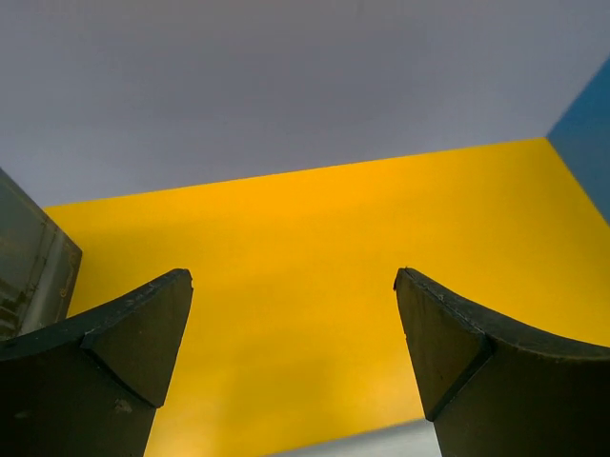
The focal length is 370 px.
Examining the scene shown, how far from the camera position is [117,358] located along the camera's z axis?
3.65 inches

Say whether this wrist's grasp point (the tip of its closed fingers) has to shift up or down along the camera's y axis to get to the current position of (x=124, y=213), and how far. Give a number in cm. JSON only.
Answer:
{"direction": "up", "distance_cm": 3.2}

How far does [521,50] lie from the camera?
0.428m

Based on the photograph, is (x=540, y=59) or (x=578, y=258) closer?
(x=578, y=258)

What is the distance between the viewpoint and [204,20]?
13.16 inches

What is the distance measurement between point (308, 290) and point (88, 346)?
0.190 metres

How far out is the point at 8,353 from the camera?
0.067 metres

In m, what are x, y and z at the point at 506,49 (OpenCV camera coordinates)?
(0.228, -0.211, 0.422)

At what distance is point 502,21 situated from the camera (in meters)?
0.389

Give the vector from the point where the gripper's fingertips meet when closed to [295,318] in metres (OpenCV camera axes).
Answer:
(-0.002, 0.041, 0.104)

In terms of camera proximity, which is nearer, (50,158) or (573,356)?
(573,356)

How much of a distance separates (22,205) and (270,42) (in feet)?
0.866

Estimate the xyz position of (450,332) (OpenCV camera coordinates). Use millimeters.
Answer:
(36, 25, 95)

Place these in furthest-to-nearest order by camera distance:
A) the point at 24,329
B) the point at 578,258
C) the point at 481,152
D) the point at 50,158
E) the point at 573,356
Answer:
1. the point at 50,158
2. the point at 481,152
3. the point at 578,258
4. the point at 24,329
5. the point at 573,356

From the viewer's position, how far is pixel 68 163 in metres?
0.436

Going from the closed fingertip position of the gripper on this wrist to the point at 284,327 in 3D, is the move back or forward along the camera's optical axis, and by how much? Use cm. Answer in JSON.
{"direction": "forward", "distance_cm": 10.1}

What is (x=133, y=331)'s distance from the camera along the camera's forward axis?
10.1 cm

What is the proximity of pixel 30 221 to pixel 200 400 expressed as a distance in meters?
0.146

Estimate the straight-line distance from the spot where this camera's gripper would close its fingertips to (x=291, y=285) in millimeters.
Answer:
118

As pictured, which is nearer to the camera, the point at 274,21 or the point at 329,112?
the point at 274,21

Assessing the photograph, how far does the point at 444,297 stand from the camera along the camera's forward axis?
106mm

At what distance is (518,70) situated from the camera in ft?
1.484

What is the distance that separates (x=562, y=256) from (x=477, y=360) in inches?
10.17

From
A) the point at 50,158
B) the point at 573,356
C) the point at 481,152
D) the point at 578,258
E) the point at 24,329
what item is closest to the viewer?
the point at 573,356

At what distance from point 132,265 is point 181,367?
8.6 centimetres

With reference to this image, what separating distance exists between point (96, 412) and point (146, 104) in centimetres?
38.2

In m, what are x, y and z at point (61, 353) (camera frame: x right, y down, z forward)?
(-0.048, 0.024, 0.072)
